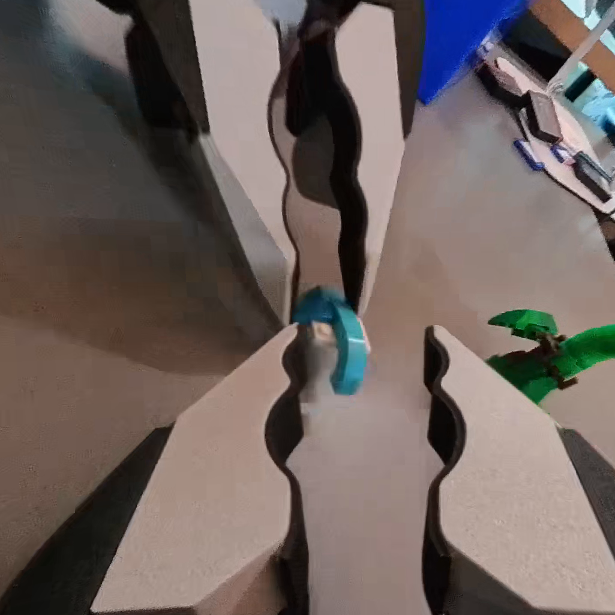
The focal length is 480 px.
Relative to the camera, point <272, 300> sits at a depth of 6.7 in.
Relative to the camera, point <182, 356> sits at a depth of 6.6 in.
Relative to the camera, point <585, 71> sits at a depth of 44.1 in.
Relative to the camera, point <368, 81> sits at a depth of 6.8 in.
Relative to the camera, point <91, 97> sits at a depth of 8.7 in.
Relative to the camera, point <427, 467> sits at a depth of 7.4 in.
